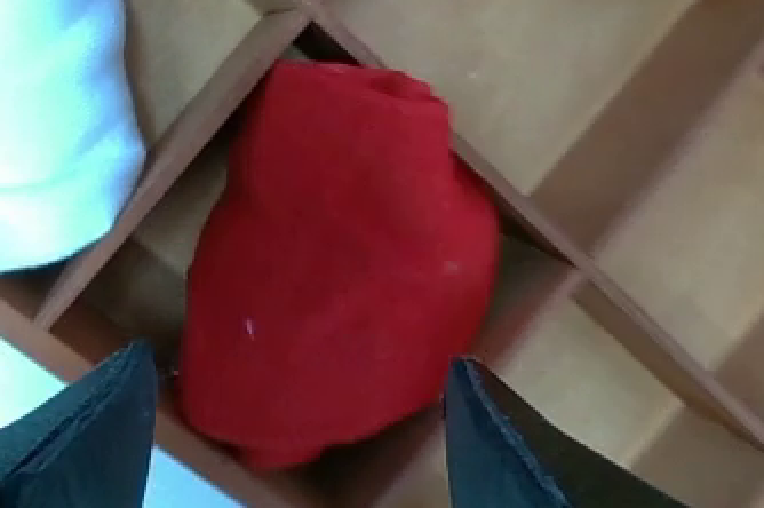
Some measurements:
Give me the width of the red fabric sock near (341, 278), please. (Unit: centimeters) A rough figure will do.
6 centimeters, roughly.
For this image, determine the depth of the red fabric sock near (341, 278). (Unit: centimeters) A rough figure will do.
Depth: 18 centimeters.
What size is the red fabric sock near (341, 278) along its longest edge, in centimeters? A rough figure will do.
around 9 centimeters
